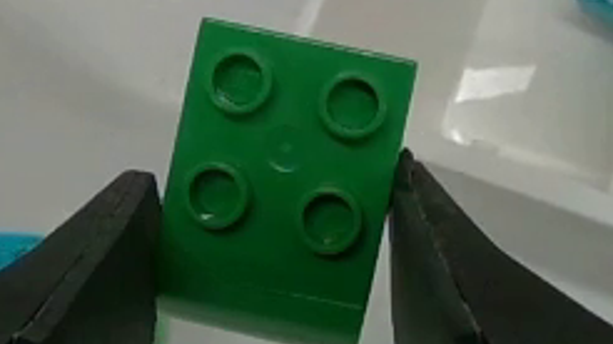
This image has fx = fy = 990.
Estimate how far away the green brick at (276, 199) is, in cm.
13.9
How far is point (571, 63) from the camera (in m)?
0.331
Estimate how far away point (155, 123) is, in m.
0.406
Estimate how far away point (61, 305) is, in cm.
9.2
